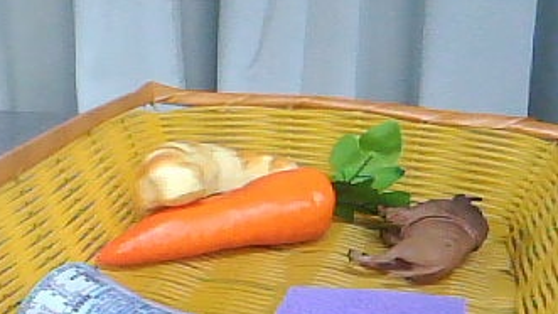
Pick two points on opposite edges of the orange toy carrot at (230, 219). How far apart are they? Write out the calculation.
True span: about 13.3 cm
Endpoints: (102, 248), (334, 197)
Apparent span = sqrt((334 - 102)^2 + (248 - 197)^2) = 238 px
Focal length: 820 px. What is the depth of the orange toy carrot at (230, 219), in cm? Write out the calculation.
Depth = focal length * true span / apparent span = 820 * 13.3 / 238 = 45.8 cm
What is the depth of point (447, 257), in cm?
40.5
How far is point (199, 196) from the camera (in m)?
0.46
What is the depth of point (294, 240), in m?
0.46
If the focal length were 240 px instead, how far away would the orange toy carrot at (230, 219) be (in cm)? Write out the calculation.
Depth = focal length * true span / apparent span = 240 * 13.3 / 238 = 13.4 cm
